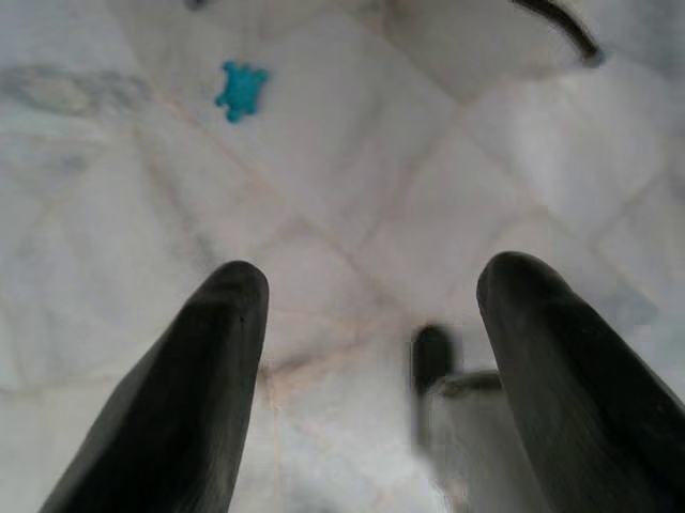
What's the range from the camera to the point at (270, 446)? (Unit: mm) A rough figure will do.
642
How far is the point at (560, 218) from where the picture was taken? (Unit: mm) A rough figure will do.
638
What's the depth of the point at (259, 183) in this frame? (Unit: mm) A rough figure will do.
661
Estimate the distance from the camera to the point at (316, 321). (Unit: mm) A rough figure will do.
648
